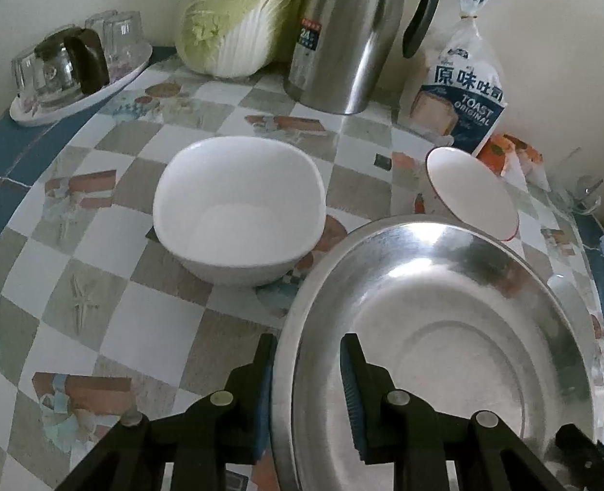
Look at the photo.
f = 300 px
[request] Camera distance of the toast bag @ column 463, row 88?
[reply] That's 29.8 cm.
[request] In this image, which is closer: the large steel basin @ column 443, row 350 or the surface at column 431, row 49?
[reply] The large steel basin @ column 443, row 350 sits closer.
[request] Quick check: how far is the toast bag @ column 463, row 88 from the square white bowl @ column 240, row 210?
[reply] Approximately 30.9 cm.
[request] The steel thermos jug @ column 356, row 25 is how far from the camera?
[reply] Roughly 27.3 cm from the viewpoint.
